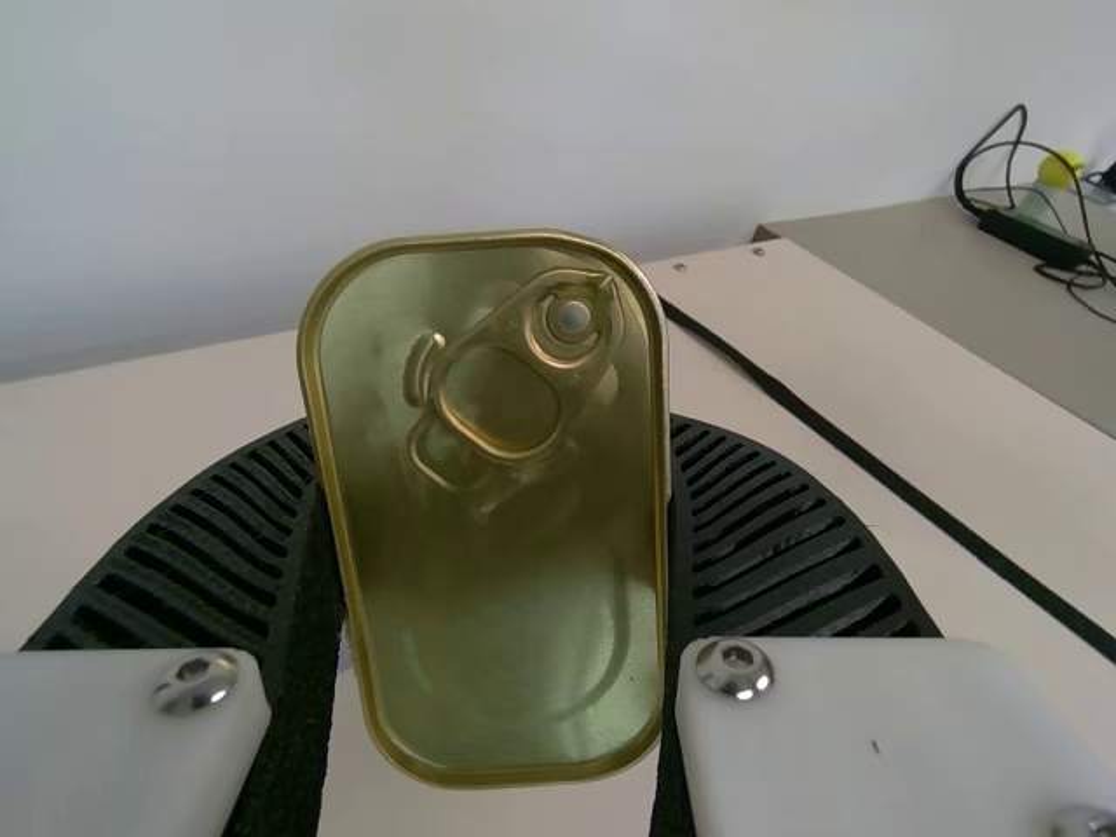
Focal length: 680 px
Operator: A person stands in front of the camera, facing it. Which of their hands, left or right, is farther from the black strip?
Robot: right
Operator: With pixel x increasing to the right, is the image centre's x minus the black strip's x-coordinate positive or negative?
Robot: negative
